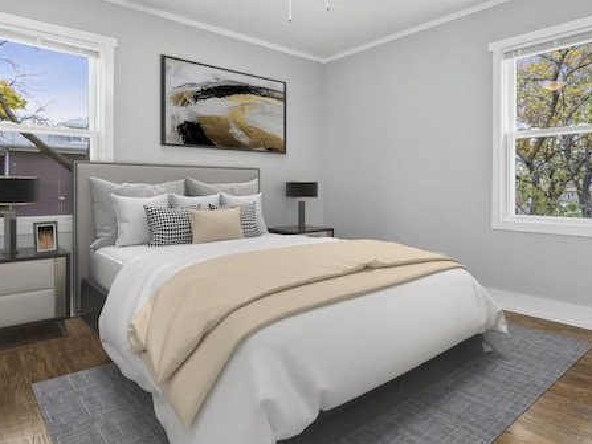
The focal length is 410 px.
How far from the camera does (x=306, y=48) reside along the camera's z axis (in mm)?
4795

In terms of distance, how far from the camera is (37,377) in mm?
2575

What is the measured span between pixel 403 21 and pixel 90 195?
3.28m

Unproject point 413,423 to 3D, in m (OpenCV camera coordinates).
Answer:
(0.55, 0.92, 1.93)

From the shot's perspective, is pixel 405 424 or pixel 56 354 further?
pixel 56 354

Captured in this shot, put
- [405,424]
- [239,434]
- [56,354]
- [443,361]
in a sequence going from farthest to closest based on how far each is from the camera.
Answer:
[56,354], [443,361], [405,424], [239,434]

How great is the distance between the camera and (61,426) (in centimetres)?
204

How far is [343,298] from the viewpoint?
1874 millimetres

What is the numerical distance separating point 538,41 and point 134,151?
3641mm

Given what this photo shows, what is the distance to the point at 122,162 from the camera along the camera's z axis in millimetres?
3775

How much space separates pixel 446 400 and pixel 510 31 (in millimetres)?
3028

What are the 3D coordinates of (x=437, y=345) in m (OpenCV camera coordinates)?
(0.74, 0.64, 2.14)

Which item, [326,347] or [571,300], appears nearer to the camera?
[326,347]

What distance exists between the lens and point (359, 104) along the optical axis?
4733mm

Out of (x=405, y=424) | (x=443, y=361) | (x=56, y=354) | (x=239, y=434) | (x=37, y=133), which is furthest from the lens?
(x=37, y=133)

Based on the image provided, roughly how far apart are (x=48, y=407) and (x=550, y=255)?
3.49 metres

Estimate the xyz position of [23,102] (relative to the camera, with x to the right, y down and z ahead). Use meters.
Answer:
(-2.14, -0.96, 3.42)

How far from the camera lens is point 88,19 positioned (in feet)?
11.6

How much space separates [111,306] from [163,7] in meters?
2.78

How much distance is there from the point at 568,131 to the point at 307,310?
2755 mm

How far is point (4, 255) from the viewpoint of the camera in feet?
10.1

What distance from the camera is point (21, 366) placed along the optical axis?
8.94 feet

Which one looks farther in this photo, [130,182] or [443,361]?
[130,182]
